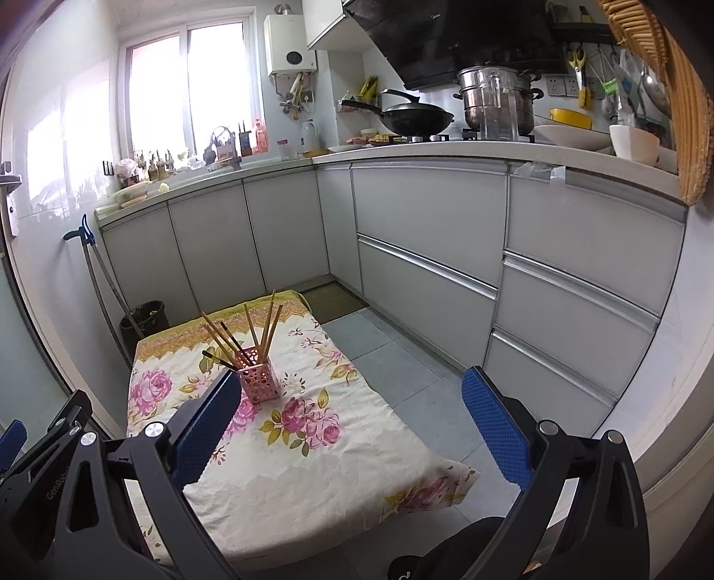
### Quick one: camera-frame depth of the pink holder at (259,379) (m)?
0.518m

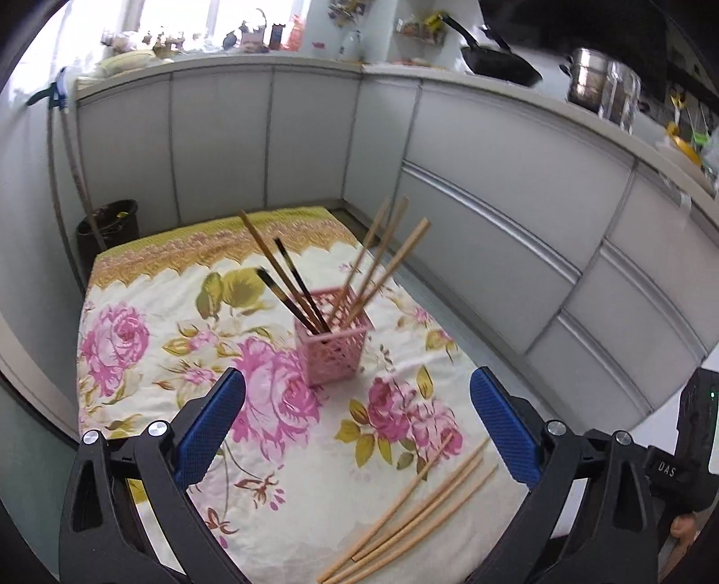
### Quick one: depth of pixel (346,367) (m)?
0.336m

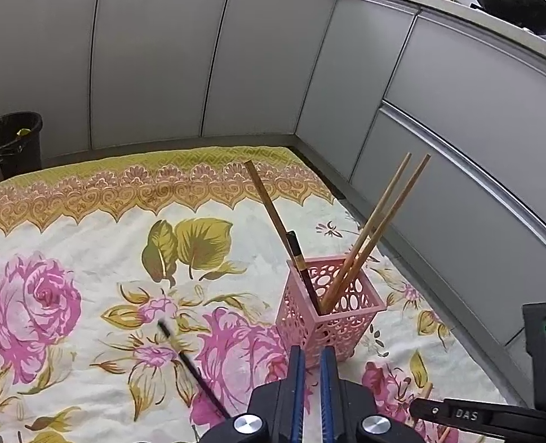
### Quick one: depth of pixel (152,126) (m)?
1.127m

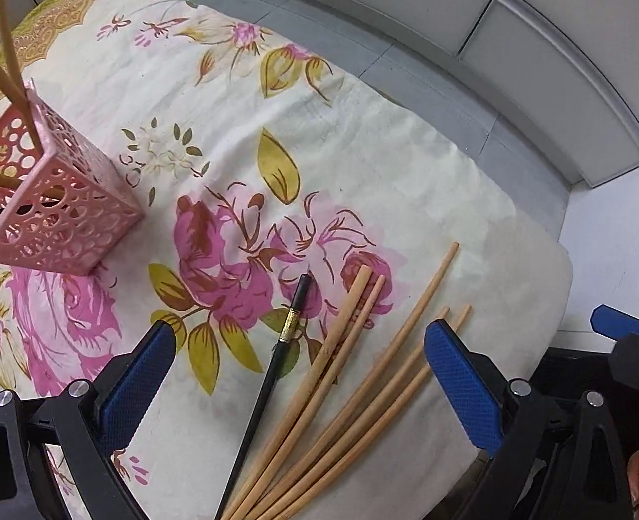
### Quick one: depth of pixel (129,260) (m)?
0.178m

